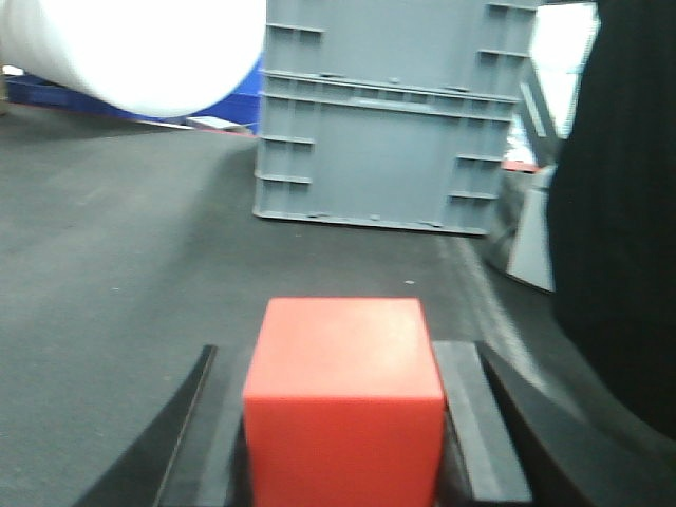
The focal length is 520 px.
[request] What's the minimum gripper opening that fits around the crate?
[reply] 218 millimetres.
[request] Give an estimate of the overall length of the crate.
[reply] 381 millimetres.
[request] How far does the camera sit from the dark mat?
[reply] 659 millimetres.
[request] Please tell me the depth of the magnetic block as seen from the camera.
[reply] 86 millimetres.
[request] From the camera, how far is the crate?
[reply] 815 millimetres.
